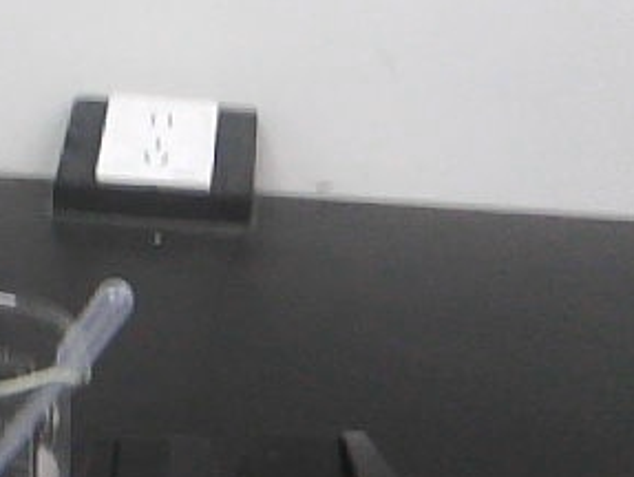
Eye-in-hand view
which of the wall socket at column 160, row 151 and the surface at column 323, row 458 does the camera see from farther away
Probably the wall socket at column 160, row 151.
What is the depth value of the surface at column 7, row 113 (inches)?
Maybe 33.6 inches.
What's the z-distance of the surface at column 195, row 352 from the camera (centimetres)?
I'd estimate 59.3 centimetres.
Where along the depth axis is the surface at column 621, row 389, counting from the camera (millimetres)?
600 millimetres from the camera.
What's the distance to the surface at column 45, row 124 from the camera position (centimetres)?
85.7 centimetres, roughly.
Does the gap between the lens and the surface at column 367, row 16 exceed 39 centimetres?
yes
